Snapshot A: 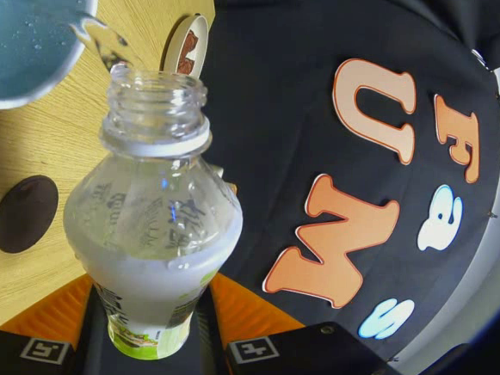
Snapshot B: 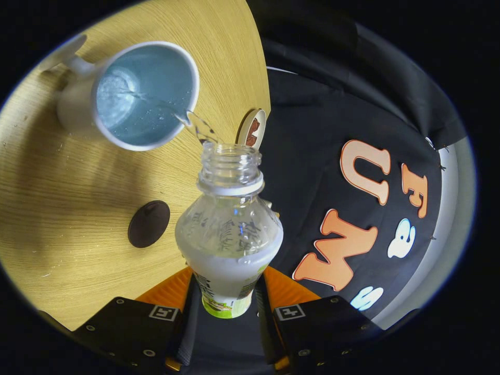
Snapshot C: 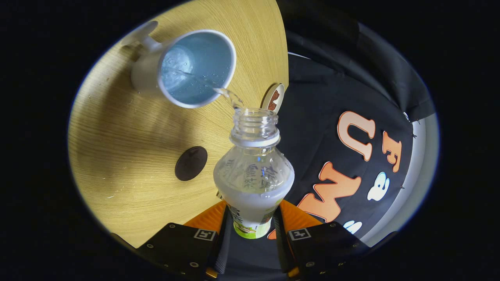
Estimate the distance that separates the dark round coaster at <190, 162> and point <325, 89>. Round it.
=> The distance is about 91 cm.
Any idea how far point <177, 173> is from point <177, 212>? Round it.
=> Somewhere around 20 cm.
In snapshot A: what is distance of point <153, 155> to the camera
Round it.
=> Estimated at 7 cm.
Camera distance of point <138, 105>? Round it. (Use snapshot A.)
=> That's 7 cm.
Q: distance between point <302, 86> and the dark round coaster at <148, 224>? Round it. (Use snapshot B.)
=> 104 cm or so.
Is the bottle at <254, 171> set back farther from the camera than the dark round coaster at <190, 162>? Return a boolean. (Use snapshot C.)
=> False
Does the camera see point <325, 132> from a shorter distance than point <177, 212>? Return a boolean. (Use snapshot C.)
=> False
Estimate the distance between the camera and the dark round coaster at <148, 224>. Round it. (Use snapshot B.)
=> The camera is 25 cm from the dark round coaster at <148, 224>.
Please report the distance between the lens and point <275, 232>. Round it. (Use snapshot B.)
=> Close to 9 cm.
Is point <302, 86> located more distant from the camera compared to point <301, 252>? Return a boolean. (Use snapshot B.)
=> True
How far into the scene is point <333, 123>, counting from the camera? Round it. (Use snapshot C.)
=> 65 cm, roughly.
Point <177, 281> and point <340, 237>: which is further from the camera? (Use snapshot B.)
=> It's point <340, 237>.
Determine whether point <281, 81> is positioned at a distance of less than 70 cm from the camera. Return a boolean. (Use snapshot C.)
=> True
